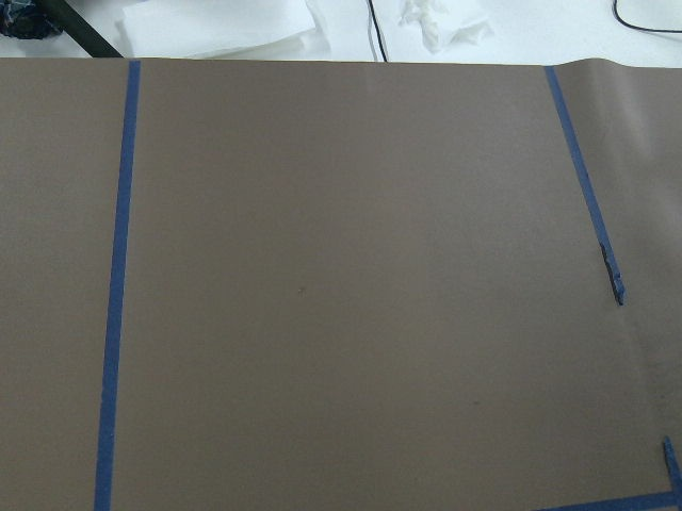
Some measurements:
the depth at the spot at pixel 409,60? In mm, please. Answer: 623 mm.
the depth at the spot at pixel 441,325? In mm, please. Answer: 387 mm.
the depth at the spot at pixel 189,259? In mm, please. Answer: 381 mm.
the depth at the spot at pixel 47,151? In mm, please. Answer: 399 mm.
the depth at the spot at pixel 269,476? In mm, please. Answer: 333 mm.
the depth at the spot at pixel 461,97? In mm, please. Answer: 472 mm.
Compute the depth of the spot at pixel 467,427 in camera coordinates. In mm, please. Answer: 360 mm.
Kindly provide the distance between the spot at pixel 47,151 and the spot at pixel 441,325. In mm, please. Answer: 345 mm.
